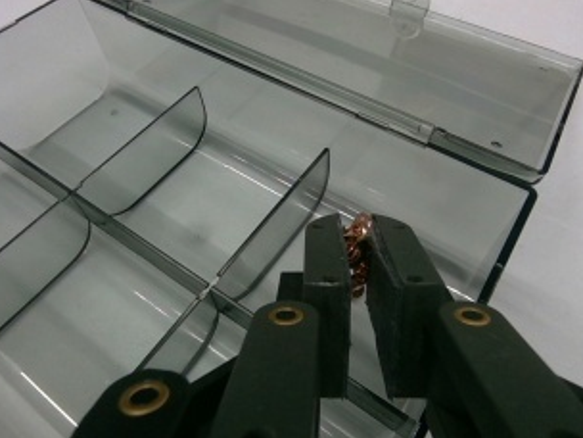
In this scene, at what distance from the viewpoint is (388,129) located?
11.7 centimetres

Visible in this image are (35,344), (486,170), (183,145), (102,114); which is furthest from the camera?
(102,114)

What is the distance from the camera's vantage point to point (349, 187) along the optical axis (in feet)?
0.506

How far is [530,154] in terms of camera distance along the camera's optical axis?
6.31 inches

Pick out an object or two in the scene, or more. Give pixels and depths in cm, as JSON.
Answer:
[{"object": "box", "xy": [154, 185], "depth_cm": 16.4}]

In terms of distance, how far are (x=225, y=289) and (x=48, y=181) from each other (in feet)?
0.230

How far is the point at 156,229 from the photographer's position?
15.3cm

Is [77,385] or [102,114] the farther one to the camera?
[102,114]

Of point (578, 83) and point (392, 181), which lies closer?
point (392, 181)

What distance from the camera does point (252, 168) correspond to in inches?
6.51

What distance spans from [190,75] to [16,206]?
3.24 inches

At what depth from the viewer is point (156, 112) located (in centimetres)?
18.7

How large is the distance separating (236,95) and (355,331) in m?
0.093

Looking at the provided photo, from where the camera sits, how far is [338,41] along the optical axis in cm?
20.7

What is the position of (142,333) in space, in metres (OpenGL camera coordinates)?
(-0.046, -0.035, -0.132)

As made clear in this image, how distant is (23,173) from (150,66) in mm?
62

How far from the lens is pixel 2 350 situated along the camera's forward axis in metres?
0.133

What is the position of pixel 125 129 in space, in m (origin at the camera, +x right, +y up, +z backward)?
(-0.070, 0.038, -0.183)
